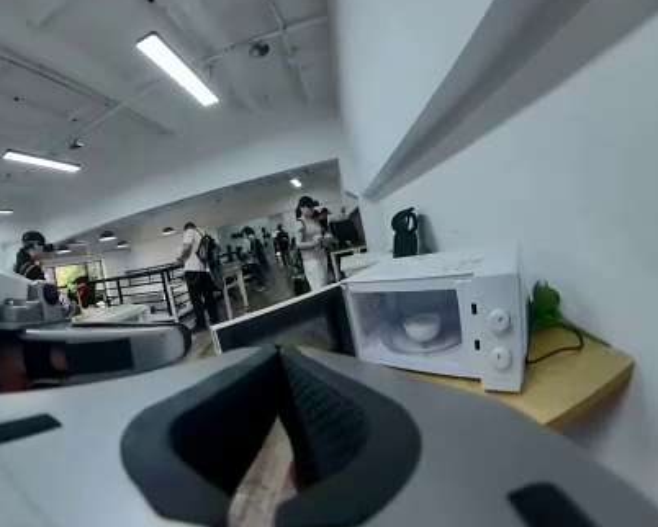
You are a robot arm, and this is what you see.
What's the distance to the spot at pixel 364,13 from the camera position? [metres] Around 0.92 metres
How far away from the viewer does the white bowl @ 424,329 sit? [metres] Around 0.66 metres
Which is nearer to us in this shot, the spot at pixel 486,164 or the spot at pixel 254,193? The spot at pixel 486,164
